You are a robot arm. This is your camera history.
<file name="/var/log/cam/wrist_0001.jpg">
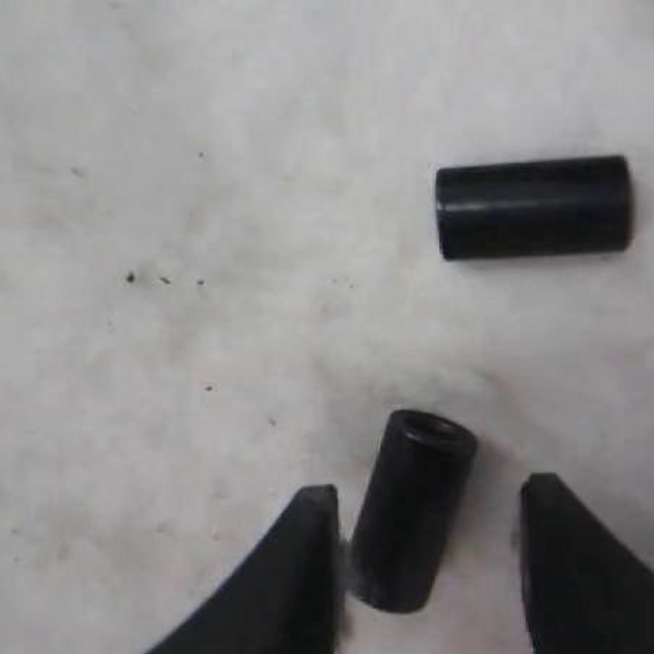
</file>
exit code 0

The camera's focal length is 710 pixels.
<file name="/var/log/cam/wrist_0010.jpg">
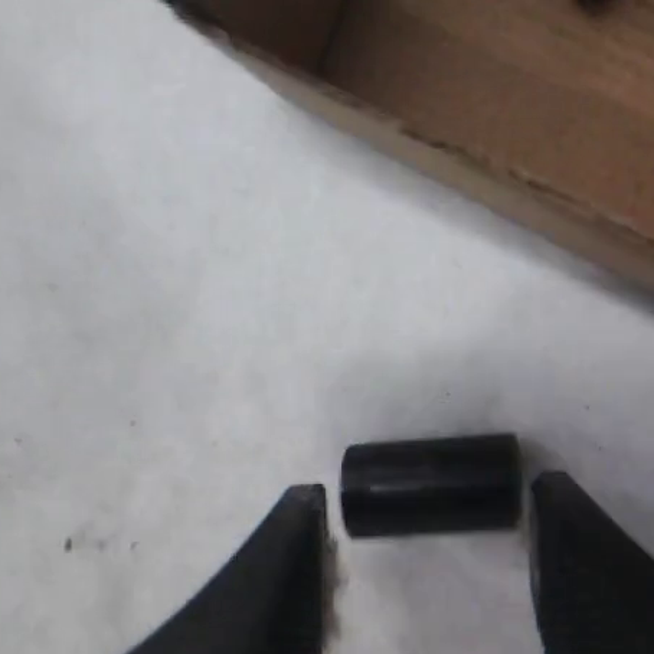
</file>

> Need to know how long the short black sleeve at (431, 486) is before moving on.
About 0.033 meters.
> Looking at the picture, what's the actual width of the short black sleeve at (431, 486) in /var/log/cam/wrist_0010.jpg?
About 0.017 meters.
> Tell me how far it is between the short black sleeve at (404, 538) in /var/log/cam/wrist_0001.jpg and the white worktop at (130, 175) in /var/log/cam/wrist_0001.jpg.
About 0.085 meters.
